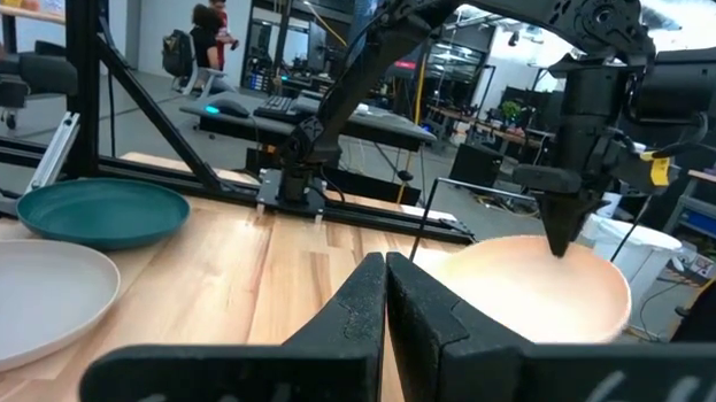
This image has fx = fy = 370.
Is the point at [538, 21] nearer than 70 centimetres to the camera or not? yep
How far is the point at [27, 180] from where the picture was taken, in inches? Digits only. 22.3
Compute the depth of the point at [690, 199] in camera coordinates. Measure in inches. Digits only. 138.7
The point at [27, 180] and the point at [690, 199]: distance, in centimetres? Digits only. 471.7
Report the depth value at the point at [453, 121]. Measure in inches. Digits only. 193.4
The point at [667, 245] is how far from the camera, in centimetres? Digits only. 223.2
